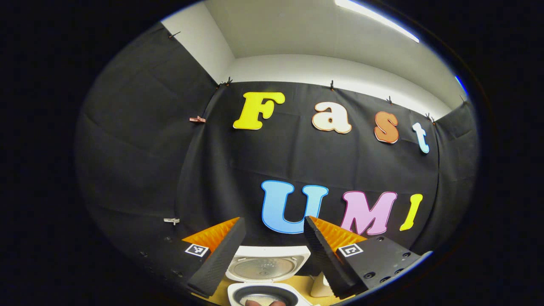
[request] Which lies at a shorter distance from the camera: point (281, 130) or point (320, 206)?
[reply] Point (320, 206).
[request] the depth at point (186, 222), in centimetres?
[reply] 61.0 centimetres.
[request] Estimate how far from the lens point (375, 157) is. Report lengths in centimetres.
[reply] 59.2 centimetres.
[request] Let me know the depth of point (337, 211). Report lengths in centimetres.
[reply] 55.0 centimetres.
[request] Give me the depth of point (169, 173). Report lengths in centimetres.
[reply] 60.2 centimetres.
